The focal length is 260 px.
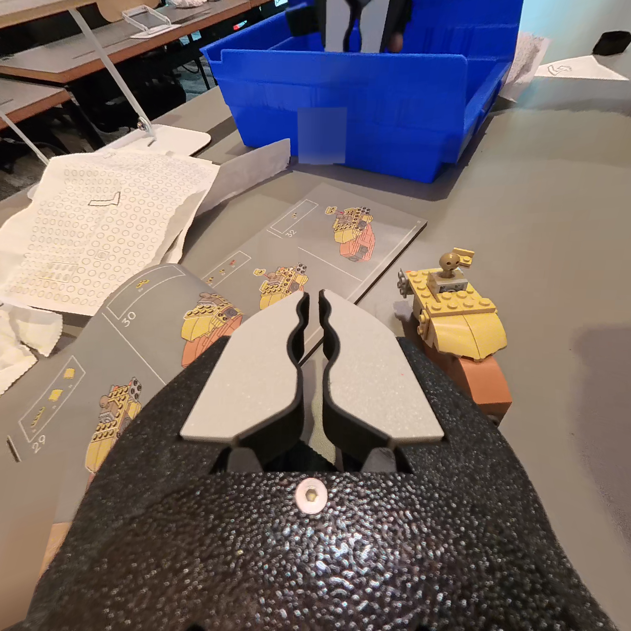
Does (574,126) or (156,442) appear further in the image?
(574,126)

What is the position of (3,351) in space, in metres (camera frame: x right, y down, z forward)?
(-0.239, 0.027, 0.202)

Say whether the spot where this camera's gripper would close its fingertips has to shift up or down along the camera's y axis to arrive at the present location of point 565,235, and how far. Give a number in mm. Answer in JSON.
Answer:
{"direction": "up", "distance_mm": 56}

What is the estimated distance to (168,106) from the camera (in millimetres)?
1691

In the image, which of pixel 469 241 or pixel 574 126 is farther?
pixel 574 126

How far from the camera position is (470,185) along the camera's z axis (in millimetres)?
271

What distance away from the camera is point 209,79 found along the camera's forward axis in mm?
2470

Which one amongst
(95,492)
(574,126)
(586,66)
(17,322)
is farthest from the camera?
(586,66)

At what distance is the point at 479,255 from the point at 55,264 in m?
0.367

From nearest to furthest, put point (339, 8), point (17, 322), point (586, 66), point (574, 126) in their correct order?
point (17, 322) < point (339, 8) < point (574, 126) < point (586, 66)

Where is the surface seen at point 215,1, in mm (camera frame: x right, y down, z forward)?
(-626, -1969, 1662)

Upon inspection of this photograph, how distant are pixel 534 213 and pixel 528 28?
890 millimetres

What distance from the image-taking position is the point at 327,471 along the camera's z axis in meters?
0.146

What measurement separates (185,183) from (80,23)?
0.275 m

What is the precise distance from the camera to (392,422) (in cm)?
6.6

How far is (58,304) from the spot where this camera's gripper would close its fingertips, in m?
0.224

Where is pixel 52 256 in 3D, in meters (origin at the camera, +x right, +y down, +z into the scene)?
(-0.241, -0.054, 0.243)

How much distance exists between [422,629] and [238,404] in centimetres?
5.3

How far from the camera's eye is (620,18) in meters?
0.669

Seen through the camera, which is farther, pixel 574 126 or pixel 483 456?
pixel 574 126

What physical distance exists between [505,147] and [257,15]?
2375mm

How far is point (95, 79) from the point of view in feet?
3.971

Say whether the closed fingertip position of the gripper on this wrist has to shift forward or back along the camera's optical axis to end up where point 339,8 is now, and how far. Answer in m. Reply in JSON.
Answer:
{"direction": "forward", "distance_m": 0.126}

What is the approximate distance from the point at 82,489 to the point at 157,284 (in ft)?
0.415

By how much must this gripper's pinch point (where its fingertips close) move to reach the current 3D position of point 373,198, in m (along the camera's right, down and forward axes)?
(0.061, -0.112, 0.134)

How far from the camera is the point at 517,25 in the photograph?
29.1 cm

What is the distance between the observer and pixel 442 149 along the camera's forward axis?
24.2 cm
